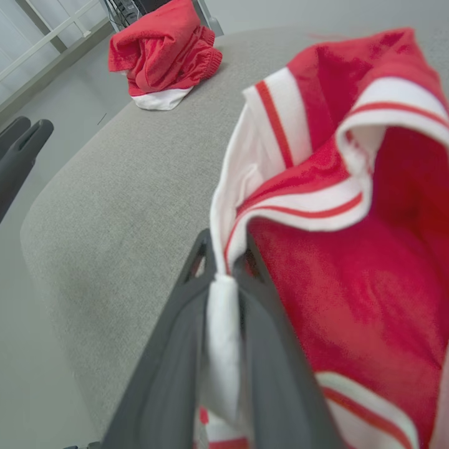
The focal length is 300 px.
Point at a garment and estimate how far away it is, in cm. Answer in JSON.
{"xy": [161, 50], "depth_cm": 36.1}
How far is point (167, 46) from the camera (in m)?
0.358
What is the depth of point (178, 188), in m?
0.296
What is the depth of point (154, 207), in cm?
29.7
